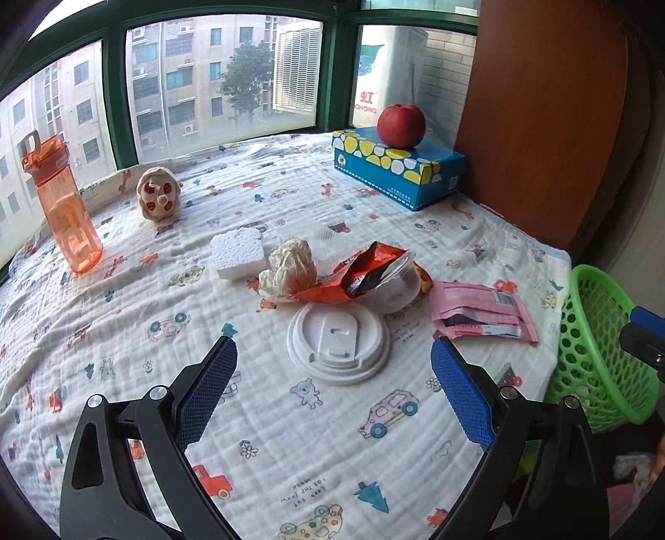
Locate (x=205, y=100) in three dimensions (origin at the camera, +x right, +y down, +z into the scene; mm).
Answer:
(-318, -412, 471)

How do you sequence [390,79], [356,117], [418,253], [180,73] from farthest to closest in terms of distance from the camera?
1. [356,117]
2. [390,79]
3. [180,73]
4. [418,253]

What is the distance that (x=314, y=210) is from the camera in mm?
385

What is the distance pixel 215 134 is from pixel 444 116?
991mm

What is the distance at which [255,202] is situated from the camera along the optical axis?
0.397 m

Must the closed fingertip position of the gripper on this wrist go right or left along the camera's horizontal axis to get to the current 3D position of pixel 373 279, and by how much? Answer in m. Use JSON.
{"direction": "right", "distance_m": 0.032}

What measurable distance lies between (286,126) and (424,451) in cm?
81.5

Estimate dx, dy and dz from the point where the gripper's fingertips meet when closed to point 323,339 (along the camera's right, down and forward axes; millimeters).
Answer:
(-9, 24, 76)

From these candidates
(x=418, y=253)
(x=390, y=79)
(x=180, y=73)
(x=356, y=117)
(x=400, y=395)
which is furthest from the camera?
(x=356, y=117)

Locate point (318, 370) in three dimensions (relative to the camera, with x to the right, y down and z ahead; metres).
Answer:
(-0.014, 0.084, 0.198)

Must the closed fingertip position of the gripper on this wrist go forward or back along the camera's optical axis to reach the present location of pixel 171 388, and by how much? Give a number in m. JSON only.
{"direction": "back", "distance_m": 0.063}

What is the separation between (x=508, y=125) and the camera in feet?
1.066

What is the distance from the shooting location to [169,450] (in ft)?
0.138

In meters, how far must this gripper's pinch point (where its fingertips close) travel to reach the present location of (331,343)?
0.078

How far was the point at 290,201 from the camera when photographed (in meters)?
0.404

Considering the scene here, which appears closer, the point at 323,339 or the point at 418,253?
the point at 323,339

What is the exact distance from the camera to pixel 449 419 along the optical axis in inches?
6.60

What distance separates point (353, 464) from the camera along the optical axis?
145 mm

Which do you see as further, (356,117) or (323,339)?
(356,117)

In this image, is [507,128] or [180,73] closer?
[507,128]

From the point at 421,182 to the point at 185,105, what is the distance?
1.826 feet

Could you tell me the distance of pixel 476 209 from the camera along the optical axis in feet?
1.410

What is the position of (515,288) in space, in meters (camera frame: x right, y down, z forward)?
(0.240, 0.027, 0.277)

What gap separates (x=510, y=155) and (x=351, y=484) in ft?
1.706

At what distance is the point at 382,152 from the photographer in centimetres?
38.7

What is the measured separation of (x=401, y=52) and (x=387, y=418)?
3.582 ft

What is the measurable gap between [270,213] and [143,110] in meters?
0.425
